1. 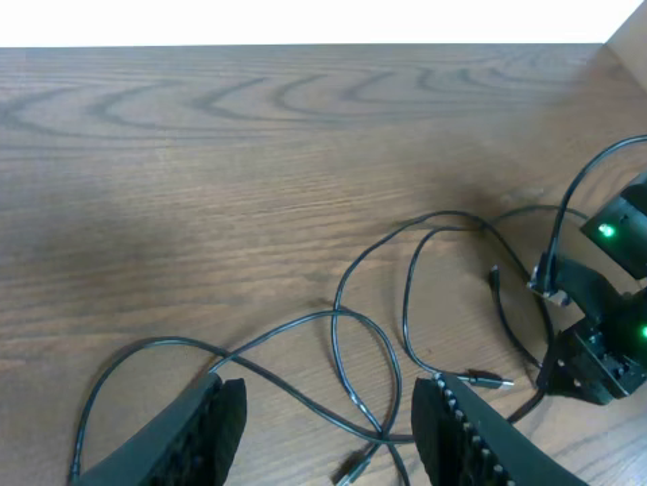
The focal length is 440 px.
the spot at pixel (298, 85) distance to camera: 22.6 inches.
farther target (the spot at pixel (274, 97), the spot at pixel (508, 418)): The spot at pixel (274, 97).
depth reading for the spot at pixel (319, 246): 18.2 inches.
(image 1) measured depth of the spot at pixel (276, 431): 14.3 inches.
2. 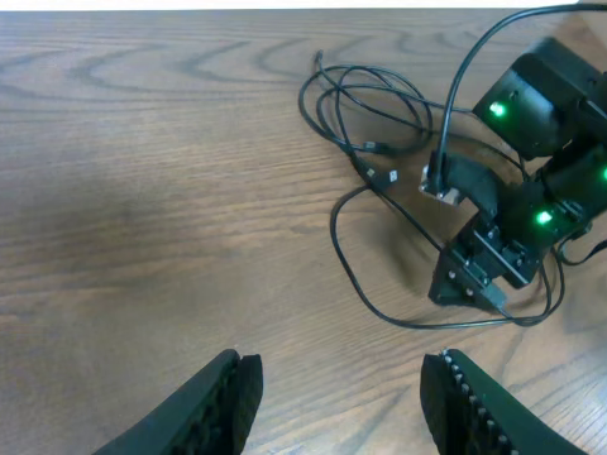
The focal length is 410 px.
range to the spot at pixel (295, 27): 23.3 inches.
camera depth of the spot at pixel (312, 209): 18.0 inches.
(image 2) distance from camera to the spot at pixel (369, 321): 16.2 inches.
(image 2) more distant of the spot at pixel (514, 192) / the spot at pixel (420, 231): The spot at pixel (420, 231).
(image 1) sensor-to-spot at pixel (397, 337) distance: 17.2 inches.
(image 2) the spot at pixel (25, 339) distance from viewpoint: 13.3 inches.
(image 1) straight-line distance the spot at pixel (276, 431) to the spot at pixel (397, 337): 5.8 inches.
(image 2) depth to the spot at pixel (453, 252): 13.1 inches.
